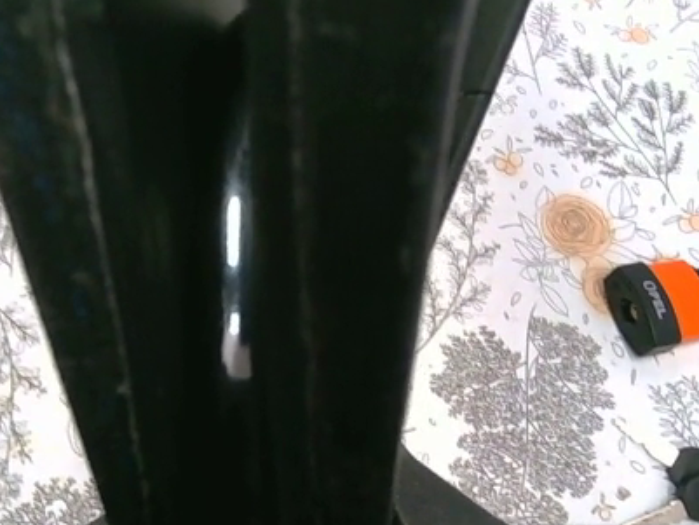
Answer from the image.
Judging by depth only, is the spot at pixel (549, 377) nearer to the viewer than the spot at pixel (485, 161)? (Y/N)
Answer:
Y.
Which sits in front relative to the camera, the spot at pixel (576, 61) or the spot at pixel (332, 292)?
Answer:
The spot at pixel (332, 292).
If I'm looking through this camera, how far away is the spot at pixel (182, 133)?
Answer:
~47 mm.
